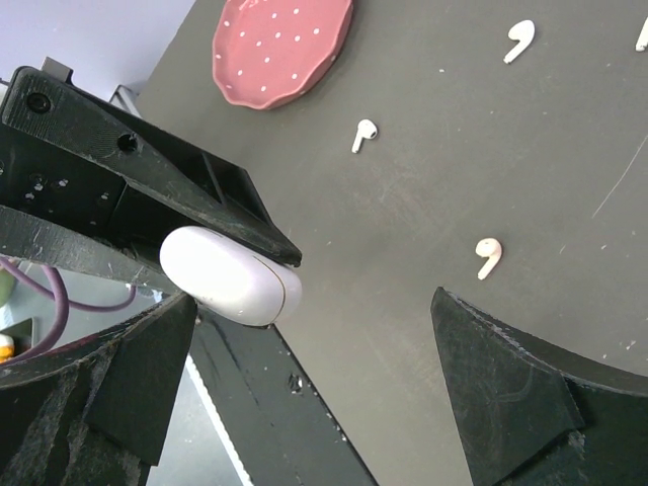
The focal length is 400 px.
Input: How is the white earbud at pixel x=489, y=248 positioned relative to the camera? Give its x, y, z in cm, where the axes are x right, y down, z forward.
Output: (12.4, 0.2, 29.7)
